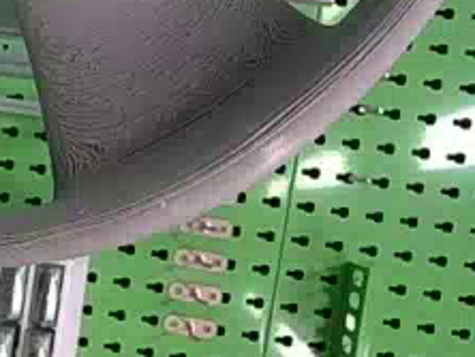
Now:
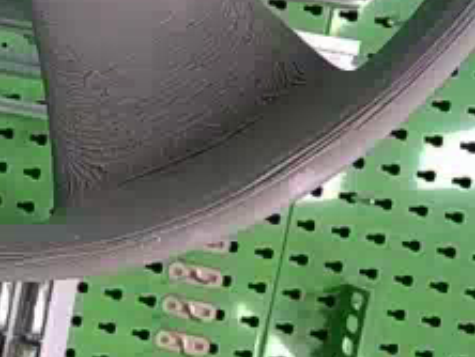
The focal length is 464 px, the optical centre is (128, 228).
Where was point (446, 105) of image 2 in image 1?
[437, 84]
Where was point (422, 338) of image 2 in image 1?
[423, 312]
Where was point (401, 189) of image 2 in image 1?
[397, 167]
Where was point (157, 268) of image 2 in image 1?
[163, 255]
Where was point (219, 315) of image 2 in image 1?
[225, 298]
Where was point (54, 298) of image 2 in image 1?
[65, 286]
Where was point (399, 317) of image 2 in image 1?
[400, 292]
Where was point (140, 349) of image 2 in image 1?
[149, 334]
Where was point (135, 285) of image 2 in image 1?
[143, 273]
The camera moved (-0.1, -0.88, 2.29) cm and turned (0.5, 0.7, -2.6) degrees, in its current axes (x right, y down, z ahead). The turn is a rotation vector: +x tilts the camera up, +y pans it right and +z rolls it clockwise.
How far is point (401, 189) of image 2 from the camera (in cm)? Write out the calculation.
Match in image 1: (397, 167)
Lens distortion: small
Without the rotation = (397, 167) rotated by (-0.5, -0.7, 2.6) degrees = (392, 184)
Parallax in x = 392 − 401 = -9 px, too small to triangulate
Depth ≈ 64.2 cm
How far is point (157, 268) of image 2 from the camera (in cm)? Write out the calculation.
Match in image 1: (163, 255)
Lens distortion: small
Without the rotation = (163, 255) rotated by (-0.5, -0.7, 2.6) degrees = (156, 260)
Parallax in y = 260 − 268 = -8 px, too small to triangulate
Depth ≈ 66.1 cm
